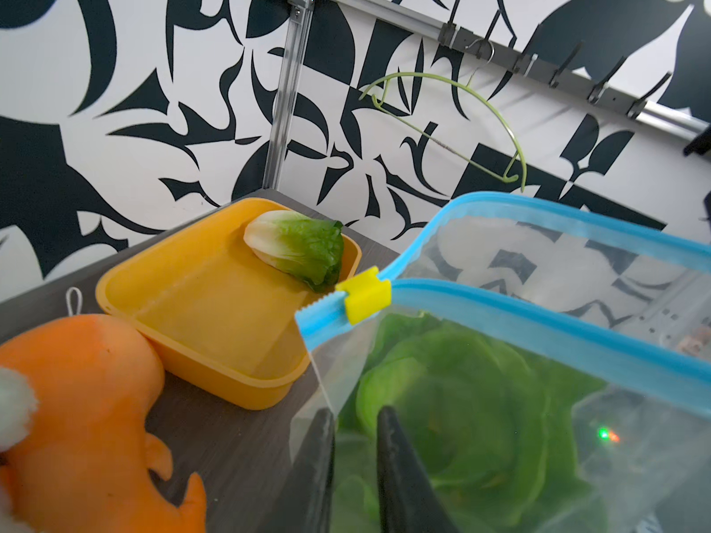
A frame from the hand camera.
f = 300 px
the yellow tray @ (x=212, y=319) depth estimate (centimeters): 40.8
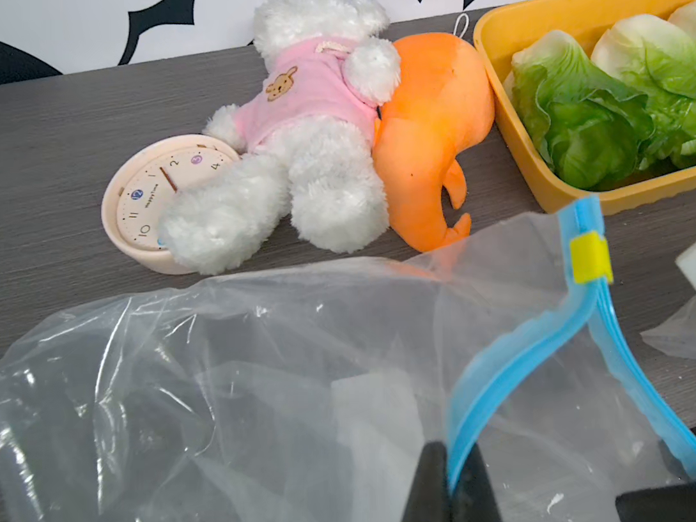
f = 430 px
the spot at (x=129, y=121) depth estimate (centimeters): 52.8
